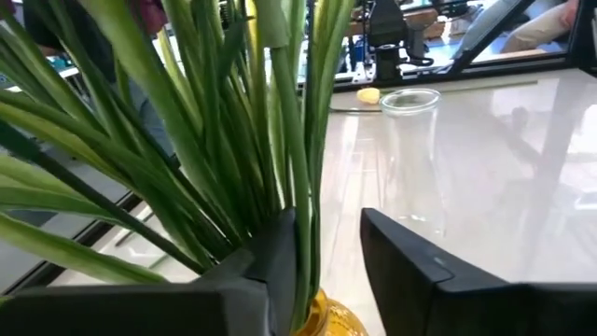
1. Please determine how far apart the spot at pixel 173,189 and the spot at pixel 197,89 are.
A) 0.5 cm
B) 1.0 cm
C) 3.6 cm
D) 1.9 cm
C)
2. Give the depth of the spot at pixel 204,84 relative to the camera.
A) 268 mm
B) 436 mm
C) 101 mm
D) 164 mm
C)
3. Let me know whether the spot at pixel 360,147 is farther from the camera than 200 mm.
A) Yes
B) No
A)
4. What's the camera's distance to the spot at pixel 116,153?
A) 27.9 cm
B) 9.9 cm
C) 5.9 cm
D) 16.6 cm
B)
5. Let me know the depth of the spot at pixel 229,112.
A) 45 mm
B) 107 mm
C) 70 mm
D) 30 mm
B)
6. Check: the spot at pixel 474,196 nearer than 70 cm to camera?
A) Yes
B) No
A)
